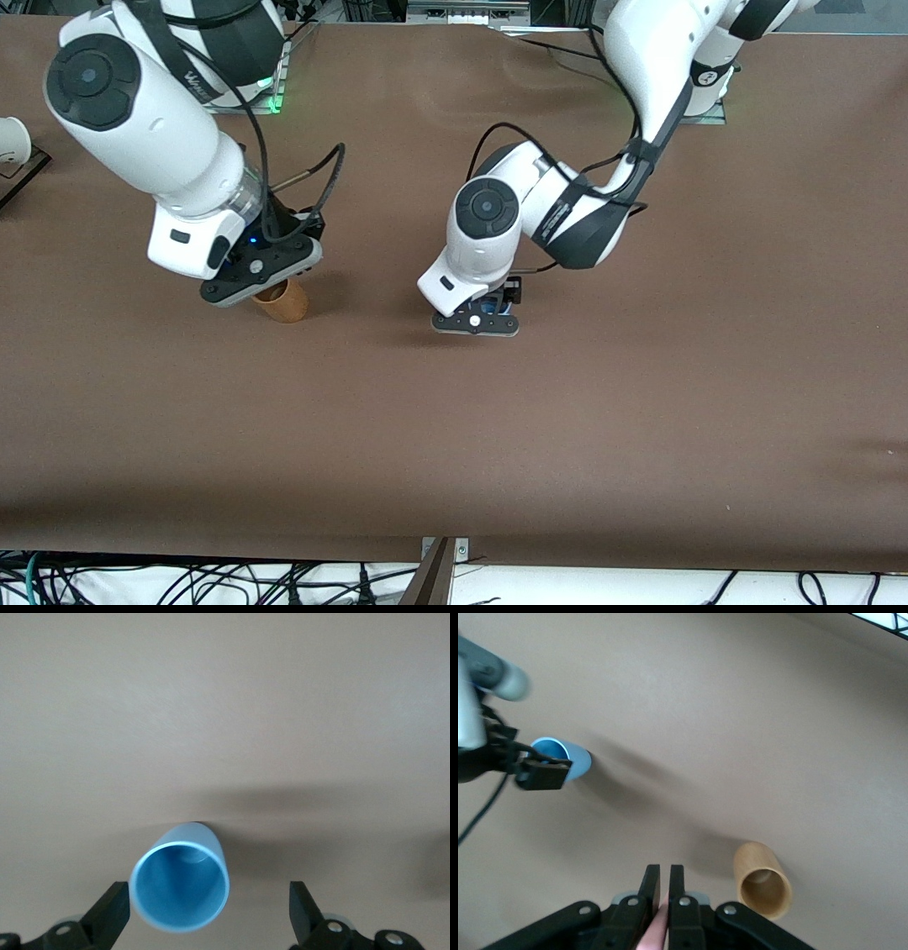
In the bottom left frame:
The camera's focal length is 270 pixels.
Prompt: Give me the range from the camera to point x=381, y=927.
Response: 34.3 centimetres

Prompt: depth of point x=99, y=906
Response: 12.2 centimetres

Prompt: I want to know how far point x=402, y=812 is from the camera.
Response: 31.9 centimetres

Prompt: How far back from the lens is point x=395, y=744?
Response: 30.6 centimetres

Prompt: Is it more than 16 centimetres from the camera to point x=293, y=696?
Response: yes

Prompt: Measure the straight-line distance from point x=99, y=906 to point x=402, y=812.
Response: 33.0 centimetres

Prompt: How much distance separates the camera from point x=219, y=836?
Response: 31.8 centimetres

